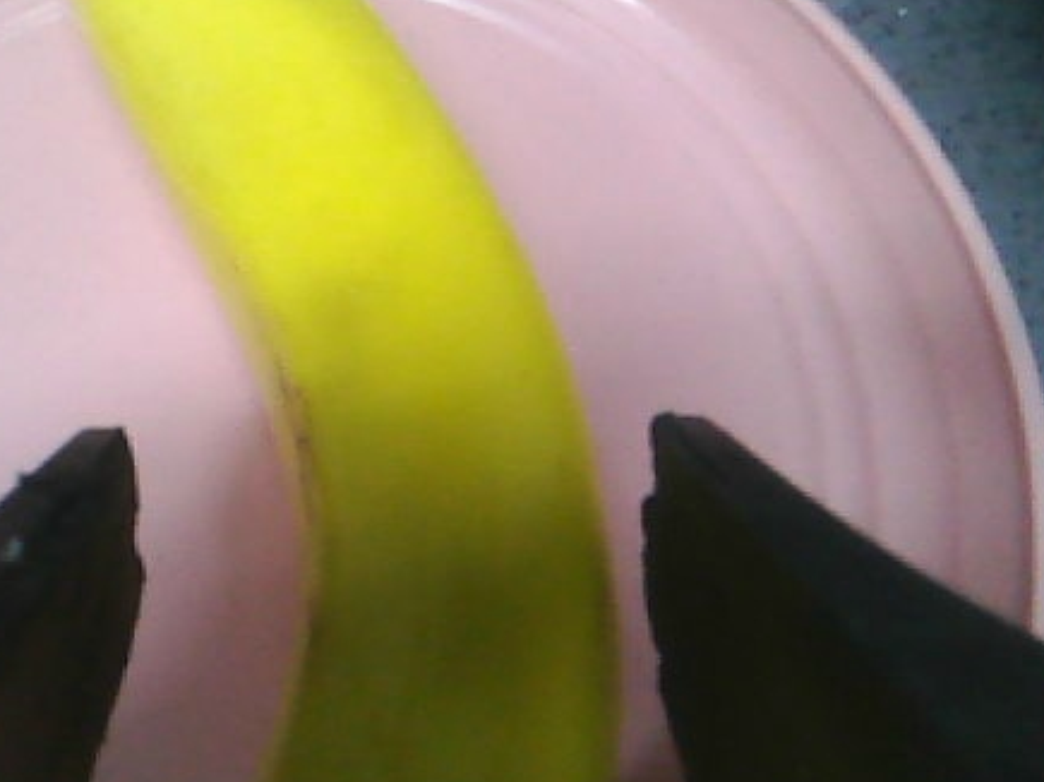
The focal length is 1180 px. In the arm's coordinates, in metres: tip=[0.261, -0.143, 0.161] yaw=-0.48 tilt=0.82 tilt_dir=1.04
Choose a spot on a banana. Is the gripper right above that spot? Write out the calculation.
Banana: at (342, 320)
Where the gripper would land: (379, 576)
Gap right in the image ≈ -0.004 m
Gap up in the image ≈ 0.028 m
Image right, in the arm's axes = (cos(yaw), sin(yaw)) = (cos(-0.48), sin(-0.48)) = (0.887, -0.462)
Image up, in the arm's axes = (-sin(yaw), cos(yaw)) = (0.462, 0.887)
Move = gap right × image right + gap up × image up = -0.004 × (0.887, -0.462) + 0.028 × (0.462, 0.887) = (0.009, 0.027) m
Goal = tip + move = (0.261, -0.143) + (0.009, 0.027) = (0.270, -0.116) m
Length of the move = √(0.009² + 0.027²) = 0.028 m
Lined up (within 0.02 m)? 0.028 ≥ 0.02, so no
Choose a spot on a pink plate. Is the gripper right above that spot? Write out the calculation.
Pink plate: at (776, 178)
Where the gripper would land: (379, 576)
Gap right in the image ≈ 0.066 m
Gap up in the image ≈ 0.069 m
Image right, in the arm's axes = (cos(yaw), sin(yaw)) = (cos(-0.48), sin(-0.48)) = (0.887, -0.462)
Image up, in the arm's axes = (-sin(yaw), cos(yaw)) = (0.462, 0.887)
Move = gap right × image right + gap up × image up = 0.066 × (0.887, -0.462) + 0.069 × (0.462, 0.887) = (0.090, 0.031) m
Goal = tip + move = (0.261, -0.143) + (0.090, 0.031) = (0.351, -0.112) m
Length of the move = √(0.090² + 0.031²) = 0.095 m
Lined up (within 0.02 m)? 0.095 ≥ 0.02, so no
